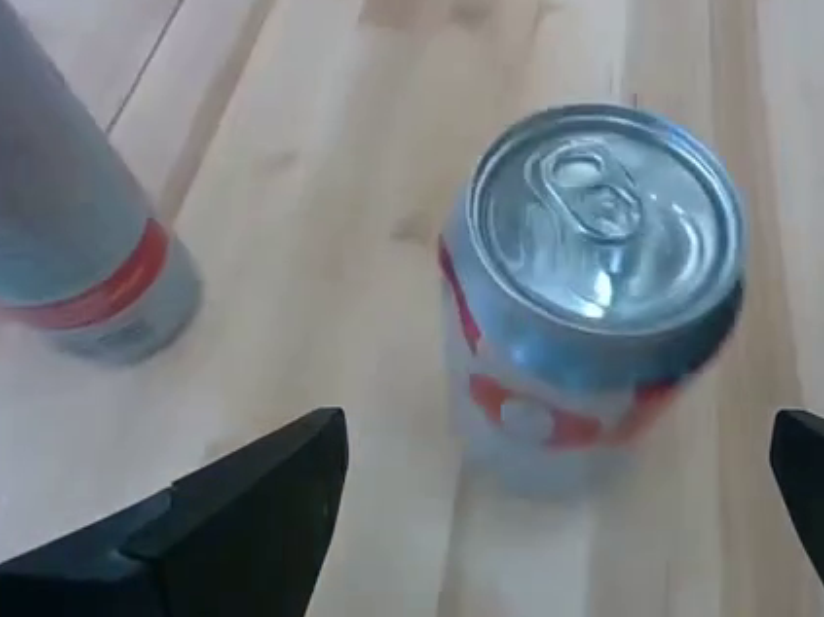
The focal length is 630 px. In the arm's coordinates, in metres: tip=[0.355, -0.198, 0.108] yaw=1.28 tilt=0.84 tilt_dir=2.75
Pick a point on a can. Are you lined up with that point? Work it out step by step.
Can: pixel (8, 189)
Spot straight below the gripper: (501, 542)
Gap right in the picture ≈ -0.131 m
Gap up in the picture ≈ 0.066 m
Picture right, in the arm's axes = (cos(yaw), sin(yaw)) = (cos(1.28), sin(1.28)) = (0.287, 0.958)
Picture up, in the arm's axes = (-sin(yaw), cos(yaw)) = (-0.958, 0.287)
Move = gap right × picture right + gap up × picture up = -0.131 × (0.287, 0.958) + 0.066 × (-0.958, 0.287) = (-0.101, -0.107) m
Target = tip + move = (0.355, -0.198) + (-0.101, -0.107) = (0.254, -0.305) m
Length of the move = √((-0.101)² + (-0.107)²) = 0.147 m
Lined up (within 0.02 m)? 0.147 ≥ 0.02, so no
